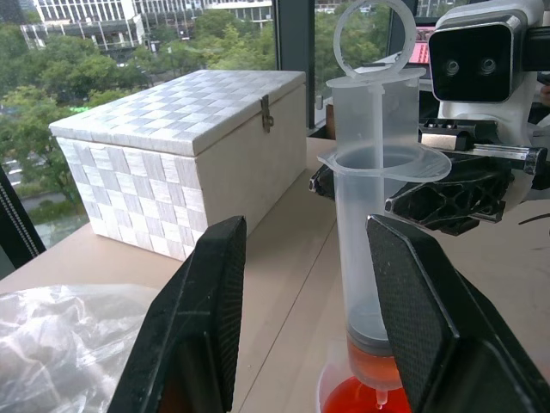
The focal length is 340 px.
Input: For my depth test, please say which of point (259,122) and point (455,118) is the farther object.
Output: Farther: point (259,122)
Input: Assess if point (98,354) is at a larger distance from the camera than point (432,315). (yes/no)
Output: yes
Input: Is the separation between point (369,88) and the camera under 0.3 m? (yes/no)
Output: yes
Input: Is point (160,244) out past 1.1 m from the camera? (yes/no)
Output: no
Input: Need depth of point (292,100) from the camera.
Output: Maybe 0.527 m.
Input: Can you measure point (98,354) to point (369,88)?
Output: Just about 0.267 m.
